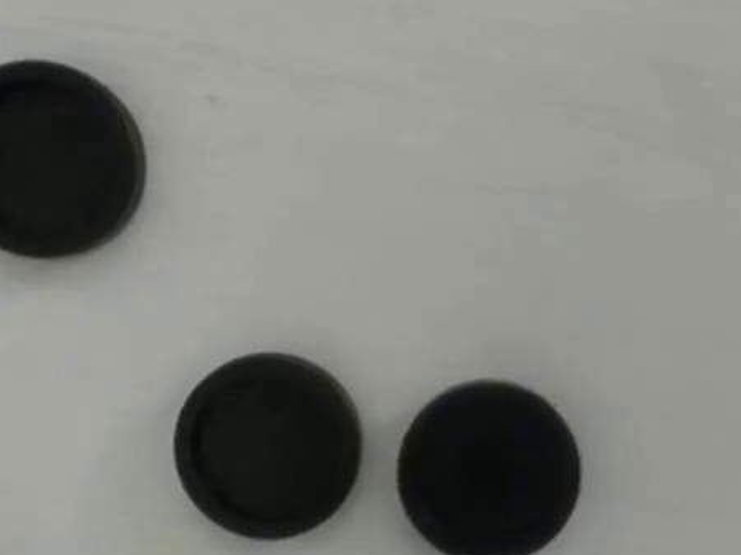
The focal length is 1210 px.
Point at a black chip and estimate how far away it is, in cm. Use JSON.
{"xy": [37, 146], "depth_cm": 19.9}
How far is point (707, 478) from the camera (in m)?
0.214
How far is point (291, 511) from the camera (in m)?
0.211
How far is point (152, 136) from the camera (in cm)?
20.4
